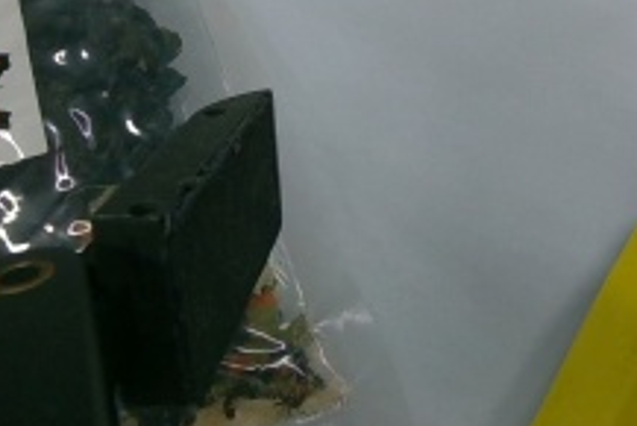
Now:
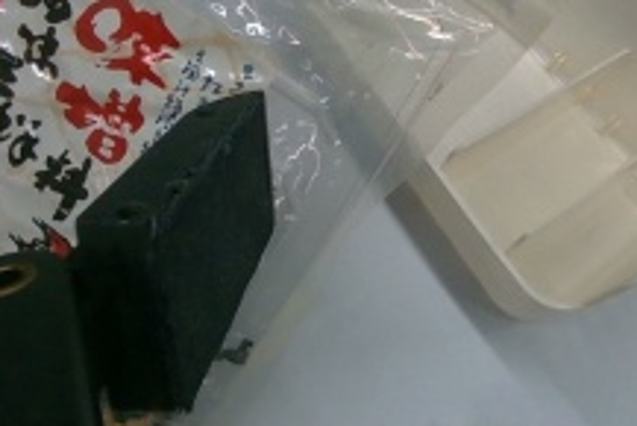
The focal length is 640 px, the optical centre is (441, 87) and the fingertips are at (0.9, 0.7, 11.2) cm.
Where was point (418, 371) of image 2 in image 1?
[608, 71]
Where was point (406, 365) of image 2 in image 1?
[588, 69]
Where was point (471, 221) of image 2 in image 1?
out of view
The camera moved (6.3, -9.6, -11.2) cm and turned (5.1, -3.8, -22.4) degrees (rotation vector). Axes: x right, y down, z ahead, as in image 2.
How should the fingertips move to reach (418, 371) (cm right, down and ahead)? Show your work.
In image 1: (608, 71)
Lens distortion: small
Without the rotation = (608, 71) rotated by (-5.1, 3.8, 22.4) degrees = (636, 202)
Parallax in x = 636 − 418 = 218 px
Pixels from centre = 636 − 441 = 195 px
Depth = (focal length × move right − pixels from centre × move ahead) / parallax = (640 × 6.3 − 195 × (-11.2)) / 218 = (4032 − (-2184)) / 218 = 6216 / 218 = 28.5 cm
Right of the camera = (x − centre x) × depth / focal length = (418 − 441) × 28.5 / 640 = -1.0 cm
Down from the camera = (y − centre y) × depth / focal length = (371 − 87) × 28.5 / 640 = 12.6 cm
From the fingertips = (right, down, depth) − fingertips = (-1.0, 12.6, 28.5) − (0.9, 0.7, 11.2) = (-1.9, 11.9, 17.3) cm
Between the fingers? no
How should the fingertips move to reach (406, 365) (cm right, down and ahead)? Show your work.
In image 1: (588, 69)
Lens distortion: small
Without the rotation = (588, 69) rotated by (-5.1, 3.8, 22.4) degrees = (618, 192)
Parallax in x = 618 − 406 = 212 px
Pixels from centre = 618 − 441 = 177 px
Depth = (focal length × move right − pixels from centre × move ahead) / parallax = (640 × 6.3 − 177 × (-11.2)) / 212 = (4032 − (-1982.4)) / 212 = 6014.4 / 212 = 28.4 cm
Right of the camera = (x − centre x) × depth / focal length = (406 − 441) × 28.4 / 640 = -1.6 cm
Down from the camera = (y − centre y) × depth / focal length = (365 − 87) × 28.4 / 640 = 12.3 cm
From the fingertips = (right, down, depth) − fingertips = (-1.6, 12.3, 28.4) − (0.9, 0.7, 11.2) = (-2.5, 11.6, 17.2) cm
Between the fingers? no
